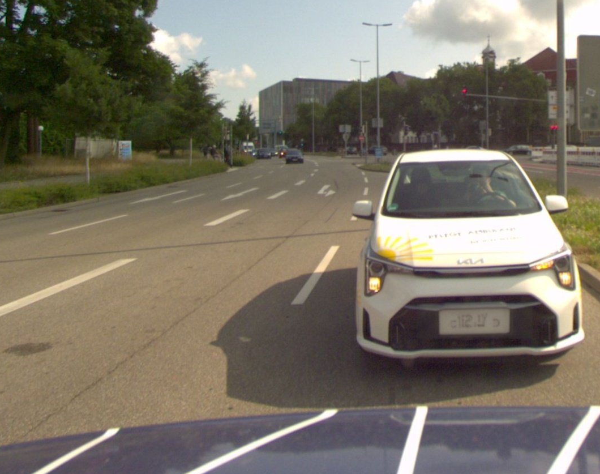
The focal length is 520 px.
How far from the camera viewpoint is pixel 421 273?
3.37 meters

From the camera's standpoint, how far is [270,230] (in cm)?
1141

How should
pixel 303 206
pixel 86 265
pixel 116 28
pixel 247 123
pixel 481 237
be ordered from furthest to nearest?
1. pixel 247 123
2. pixel 116 28
3. pixel 303 206
4. pixel 86 265
5. pixel 481 237

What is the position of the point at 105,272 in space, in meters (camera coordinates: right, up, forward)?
(-2.66, -0.43, 8.58)

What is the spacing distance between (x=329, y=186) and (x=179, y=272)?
48.8 ft

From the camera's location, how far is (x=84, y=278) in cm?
824

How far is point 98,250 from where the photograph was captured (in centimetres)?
1056

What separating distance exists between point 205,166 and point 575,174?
2144 cm

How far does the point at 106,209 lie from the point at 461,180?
15199 mm

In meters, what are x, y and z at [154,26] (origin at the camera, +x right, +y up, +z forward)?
(-8.04, 12.13, 30.93)

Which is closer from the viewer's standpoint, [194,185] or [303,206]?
[303,206]

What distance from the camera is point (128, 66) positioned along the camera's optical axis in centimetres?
3238

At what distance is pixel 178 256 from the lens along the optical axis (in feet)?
30.3

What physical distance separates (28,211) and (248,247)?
9571mm

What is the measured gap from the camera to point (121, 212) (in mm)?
16789

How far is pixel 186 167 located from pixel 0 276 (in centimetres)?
2107

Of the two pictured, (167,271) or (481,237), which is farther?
(167,271)

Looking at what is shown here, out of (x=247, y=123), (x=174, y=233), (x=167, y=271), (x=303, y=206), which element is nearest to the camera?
(x=167, y=271)

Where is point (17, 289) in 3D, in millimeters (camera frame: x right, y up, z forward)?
(-3447, -575, 7888)

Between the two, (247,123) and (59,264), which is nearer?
(59,264)

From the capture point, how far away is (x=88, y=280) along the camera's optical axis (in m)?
8.10

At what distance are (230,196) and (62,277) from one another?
39.2ft

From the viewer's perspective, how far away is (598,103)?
743 cm
